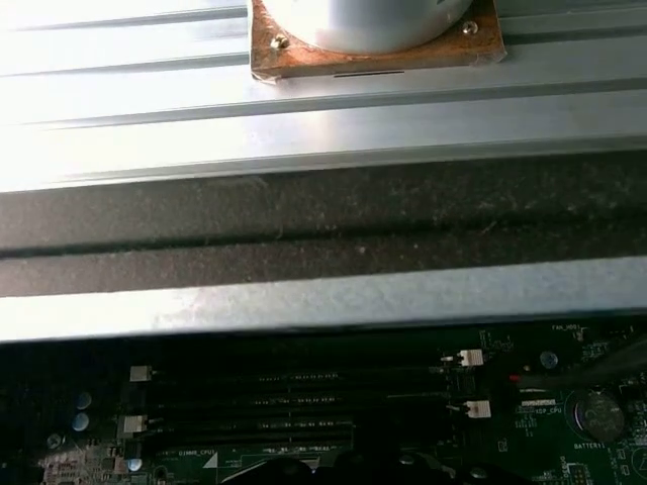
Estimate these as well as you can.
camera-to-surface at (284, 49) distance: 25.1 cm
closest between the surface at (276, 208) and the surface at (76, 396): the surface at (276, 208)
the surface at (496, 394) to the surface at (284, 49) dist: 22.9 cm
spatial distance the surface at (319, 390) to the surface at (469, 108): 18.6 cm
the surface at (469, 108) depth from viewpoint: 24.3 cm
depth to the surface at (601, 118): 23.6 cm
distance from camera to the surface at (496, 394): 17.8 cm
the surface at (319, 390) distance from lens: 18.1 cm
